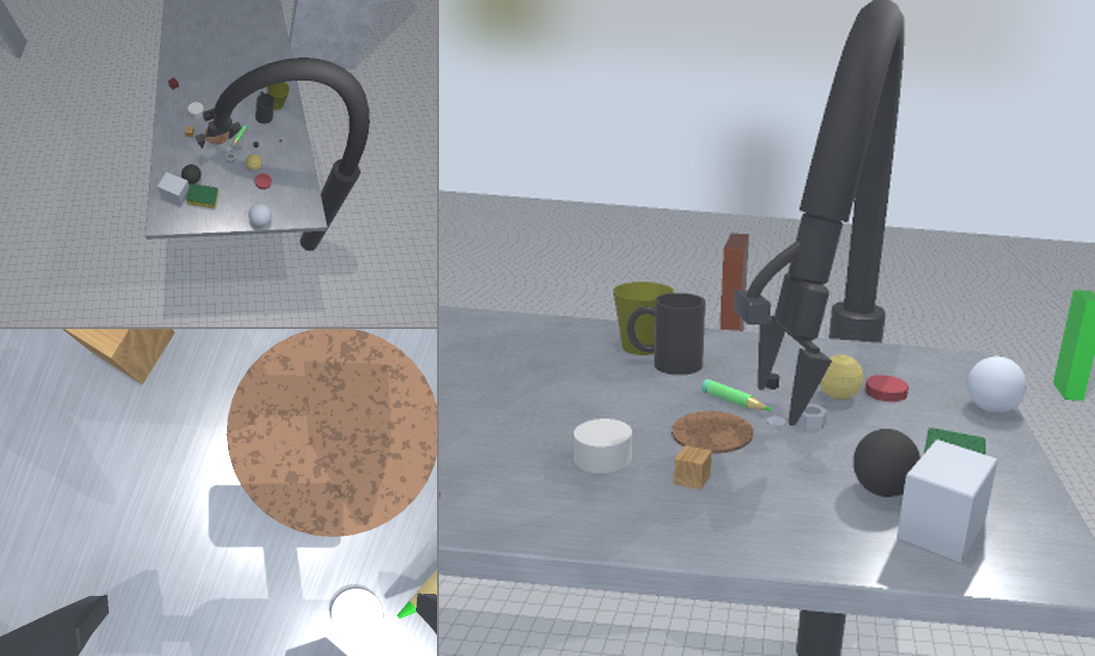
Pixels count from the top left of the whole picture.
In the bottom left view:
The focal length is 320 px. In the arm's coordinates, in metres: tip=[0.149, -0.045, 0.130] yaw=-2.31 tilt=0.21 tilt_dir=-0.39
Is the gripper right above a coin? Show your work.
Coin: pixel (357, 613)
Spot straight below the gripper: (266, 571)
Offset right in the image ≈ 0.040 m
Offset up in the image ≈ -0.017 m
Image right, in the arm's axes = (cos(yaw), sin(yaw)) = (cos(-2.31), sin(-2.31)) = (-0.674, -0.739)
Image up, in the arm's axes = (-sin(yaw), cos(yaw)) = (0.739, -0.674)
Move = offset right × image right + offset up × image up = 0.040 × (-0.674, -0.739) + (-0.017) × (0.739, -0.674) = (-0.040, -0.018) m
Goal = tip + move = (0.149, -0.045) + (-0.040, -0.018) = (0.109, -0.063) m
Distance to move = √((-0.040)² + (-0.018)²) = 0.044 m
Lined up (within 0.02 m)? 0.044 ≥ 0.02, so no
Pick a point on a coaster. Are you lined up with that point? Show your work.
Coaster: pixel (332, 431)
Spot straight below the gripper: (266, 571)
Offset right in the image ≈ 0.029 m
Offset up in the image ≈ 0.062 m
Image right, in the arm's axes = (cos(yaw), sin(yaw)) = (cos(-2.31), sin(-2.31)) = (-0.674, -0.739)
Image up, in the arm's axes = (-sin(yaw), cos(yaw)) = (0.739, -0.674)
Move = offset right × image right + offset up × image up = 0.029 × (-0.674, -0.739) + 0.062 × (0.739, -0.674) = (0.026, -0.063) m
Goal = tip + move = (0.149, -0.045) + (0.026, -0.063) = (0.175, -0.108) m
Distance to move = √(0.026² + (-0.063)²) = 0.068 m
Lined up (within 0.02 m)? 0.068 ≥ 0.02, so no
